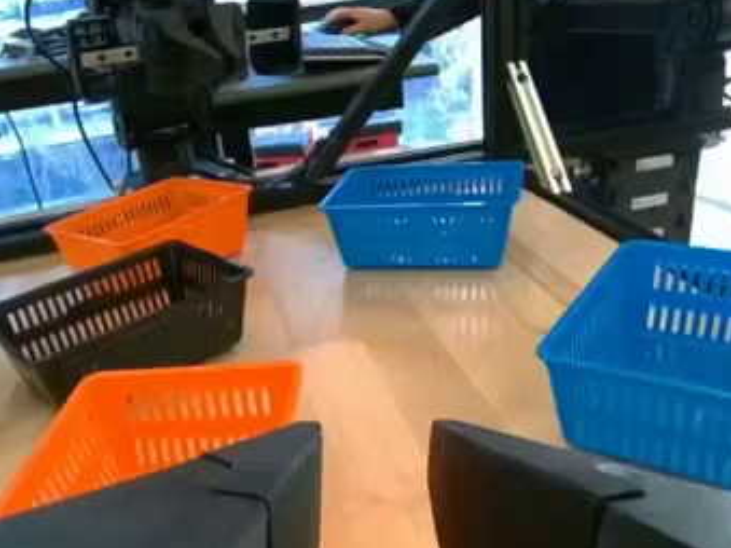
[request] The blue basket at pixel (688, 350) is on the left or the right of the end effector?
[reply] Right.
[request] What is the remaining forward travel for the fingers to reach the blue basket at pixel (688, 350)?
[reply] 292 millimetres.
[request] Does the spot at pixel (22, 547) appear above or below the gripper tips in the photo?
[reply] Below.
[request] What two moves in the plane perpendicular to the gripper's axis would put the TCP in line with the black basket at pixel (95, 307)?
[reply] 170 millimetres to the left, then 101 millimetres down.
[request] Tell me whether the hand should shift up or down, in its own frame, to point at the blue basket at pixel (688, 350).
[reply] Down.
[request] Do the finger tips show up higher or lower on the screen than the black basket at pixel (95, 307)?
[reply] Lower.
